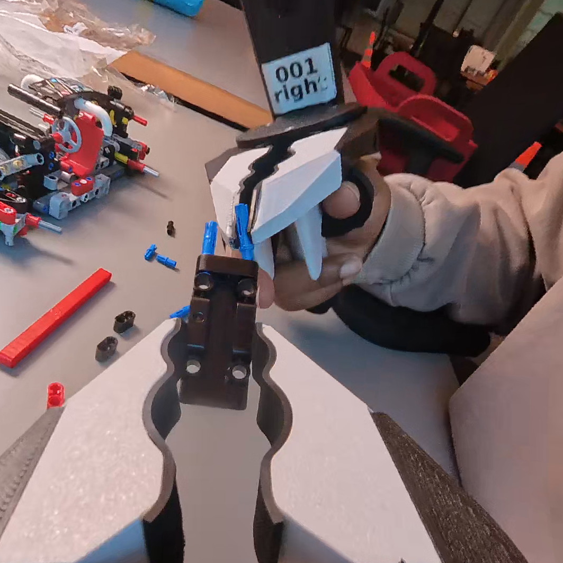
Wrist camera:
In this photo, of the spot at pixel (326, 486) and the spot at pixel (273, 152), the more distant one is the spot at pixel (273, 152).
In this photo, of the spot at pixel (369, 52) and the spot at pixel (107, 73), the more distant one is the spot at pixel (369, 52).
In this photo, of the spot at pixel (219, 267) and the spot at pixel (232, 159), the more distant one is the spot at pixel (232, 159).
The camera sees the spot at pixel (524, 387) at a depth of 27.9 cm.
